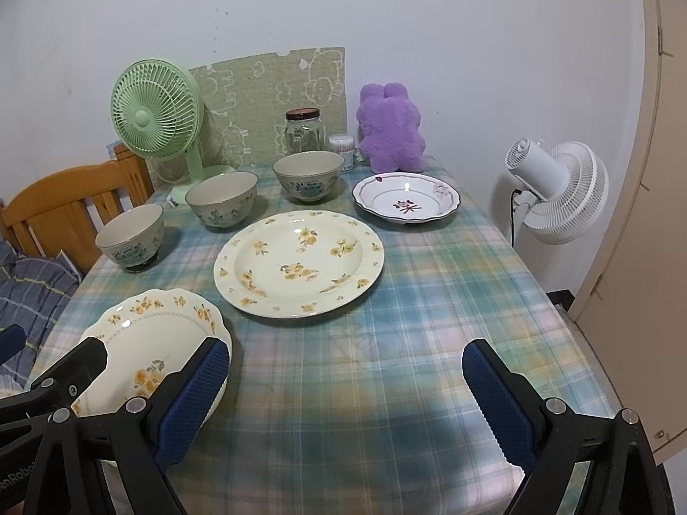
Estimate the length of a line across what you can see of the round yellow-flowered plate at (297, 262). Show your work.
Real span ≈ 20.6 cm
Edges: (214, 280), (383, 248)
Span in the image = √((383 − 214)² + (280 − 248)²) = 172 px
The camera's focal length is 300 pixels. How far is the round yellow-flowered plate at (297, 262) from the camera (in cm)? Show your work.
Distance from the camera = focal length × real span / span in the image = 300 × 20.6 / 172 = 35.9 cm
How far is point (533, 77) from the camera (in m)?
0.609
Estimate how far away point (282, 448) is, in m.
0.208
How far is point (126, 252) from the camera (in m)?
0.349
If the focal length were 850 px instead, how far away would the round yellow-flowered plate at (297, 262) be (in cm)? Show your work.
Distance from the camera = focal length × real span / span in the image = 850 × 20.6 / 172 = 101.8 cm
